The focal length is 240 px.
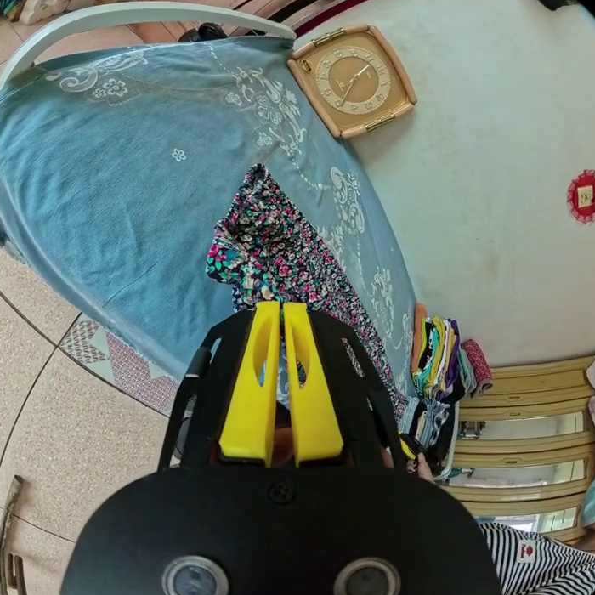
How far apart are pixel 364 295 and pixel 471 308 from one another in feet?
3.787

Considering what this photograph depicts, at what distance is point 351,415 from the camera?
0.228 feet

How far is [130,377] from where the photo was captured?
2.177ft

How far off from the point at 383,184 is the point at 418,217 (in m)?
0.247

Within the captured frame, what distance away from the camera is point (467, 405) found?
170.7cm

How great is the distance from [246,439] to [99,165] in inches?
13.38

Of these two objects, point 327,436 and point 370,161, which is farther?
point 370,161

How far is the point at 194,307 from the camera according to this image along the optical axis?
0.995 ft

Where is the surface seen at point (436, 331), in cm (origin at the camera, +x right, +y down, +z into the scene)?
(80.7, 18.7, 125.0)

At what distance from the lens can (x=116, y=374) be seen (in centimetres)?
63.1

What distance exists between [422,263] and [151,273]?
138.0cm

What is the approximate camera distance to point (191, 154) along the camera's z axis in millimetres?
323

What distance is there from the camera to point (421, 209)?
3.485ft

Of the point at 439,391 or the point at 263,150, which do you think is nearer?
the point at 263,150

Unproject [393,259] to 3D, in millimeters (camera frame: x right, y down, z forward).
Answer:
(462, -186, 1106)

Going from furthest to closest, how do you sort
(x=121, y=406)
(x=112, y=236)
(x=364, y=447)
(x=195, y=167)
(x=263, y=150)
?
(x=121, y=406)
(x=263, y=150)
(x=195, y=167)
(x=112, y=236)
(x=364, y=447)

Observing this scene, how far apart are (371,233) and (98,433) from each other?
1248mm

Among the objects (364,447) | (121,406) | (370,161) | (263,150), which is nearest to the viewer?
(364,447)

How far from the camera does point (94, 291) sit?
223 millimetres

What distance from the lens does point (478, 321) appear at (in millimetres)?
1458

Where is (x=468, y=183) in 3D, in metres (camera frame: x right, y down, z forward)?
(0.783, -0.527, 0.868)

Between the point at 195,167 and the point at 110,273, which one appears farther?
the point at 195,167

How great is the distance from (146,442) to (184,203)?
843 mm
